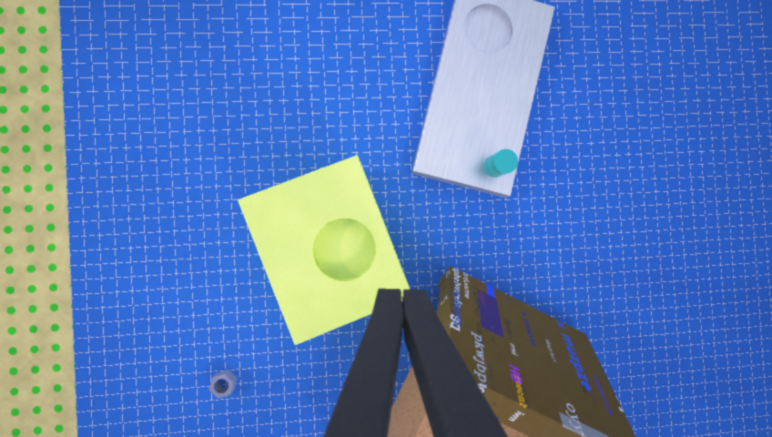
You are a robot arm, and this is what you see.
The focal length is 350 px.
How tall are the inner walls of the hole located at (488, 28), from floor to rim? roughly 0.003m
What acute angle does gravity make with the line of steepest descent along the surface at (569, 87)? roughly 90 degrees
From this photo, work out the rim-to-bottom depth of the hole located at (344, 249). roughly 0.008m
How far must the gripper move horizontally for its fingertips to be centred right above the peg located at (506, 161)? roughly 0.096m
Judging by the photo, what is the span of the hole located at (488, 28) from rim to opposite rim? roughly 0.032m
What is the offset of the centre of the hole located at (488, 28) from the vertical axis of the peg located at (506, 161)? roughly 0.088m
